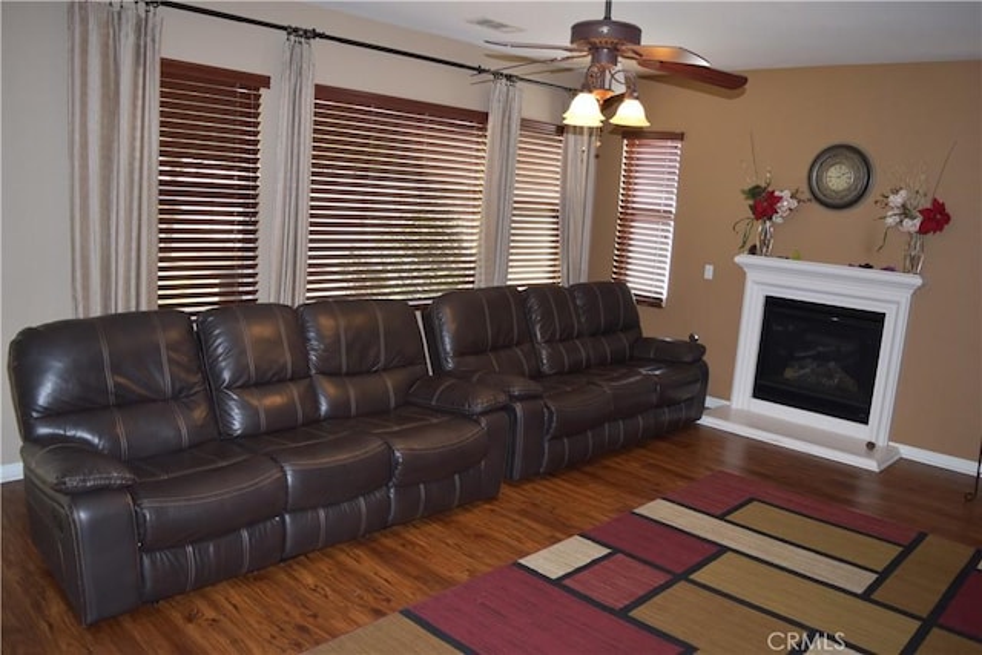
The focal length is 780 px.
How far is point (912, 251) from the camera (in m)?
5.590
